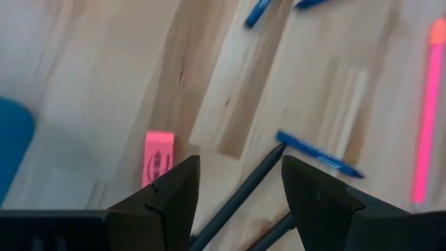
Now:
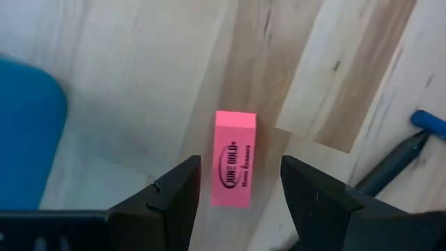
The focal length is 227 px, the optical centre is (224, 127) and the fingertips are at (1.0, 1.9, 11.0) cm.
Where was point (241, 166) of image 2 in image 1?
[163, 169]
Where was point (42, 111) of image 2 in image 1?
[13, 132]
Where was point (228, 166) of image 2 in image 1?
[154, 170]
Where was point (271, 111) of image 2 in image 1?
[185, 132]
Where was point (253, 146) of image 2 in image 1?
[172, 156]
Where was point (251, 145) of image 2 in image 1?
[171, 155]
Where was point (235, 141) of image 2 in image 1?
[160, 152]
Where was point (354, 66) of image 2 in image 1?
[238, 103]
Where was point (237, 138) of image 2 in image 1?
[161, 150]
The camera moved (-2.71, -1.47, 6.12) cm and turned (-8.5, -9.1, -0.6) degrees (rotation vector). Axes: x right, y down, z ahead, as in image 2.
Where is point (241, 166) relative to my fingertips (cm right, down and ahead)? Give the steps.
Match in image 1: (163, 169)
Lens distortion: small
Without the rotation = (163, 169) rotated by (8.5, 9.1, 0.6) degrees = (201, 134)
Disparity in x = 201 - 241 = -40 px
Pixels from centre = 201 - 224 = -23 px
Depth = (focal length * move right - pixels from centre * move ahead) / disparity = (227 * (-2.71) - (-23) * 6.12) / (-40) = (-615.17 - (-140.76)) / (-40) = -474.41 / (-40) = 11.9 cm
Right of the camera = (x - centre x) * depth / focal length = (241 - 224) * 11.9 / 227 = 0.9 cm
Down from the camera = (y - centre y) * depth / focal length = (166 - 127) * 11.9 / 227 = 2.0 cm
From the fingertips = (right, down, depth) - fingertips = (0.9, 2.0, 11.9) - (1.0, 1.9, 11.0) = (-0.1, 0.1, 0.9) cm
Between the fingers? maybe
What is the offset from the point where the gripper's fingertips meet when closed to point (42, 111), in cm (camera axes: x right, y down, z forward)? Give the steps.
Match in image 1: (13, 132)
Lens distortion: small
Without the rotation = (13, 132) rotated by (8.5, 9.1, 0.6) degrees = (71, 98)
Disparity in x = 71 - 42 = 29 px
Pixels from centre = 71 - 224 = -153 px
Depth = (focal length * move right - pixels from centre * move ahead) / disparity = (227 * (-2.71) - (-153) * 6.12) / 29 = (-615.17 - (-936.36)) / 29 = 321.19 / 29 = 11.1 cm
Right of the camera ≈ -9.1 cm
Down from the camera ≈ -0.8 cm
From the fingertips = (right, down, depth) - fingertips = (-9.1, -0.8, 11.1) - (1.0, 1.9, 11.0) = (-10.1, -2.7, 0.1) cm
Between the fingers? no
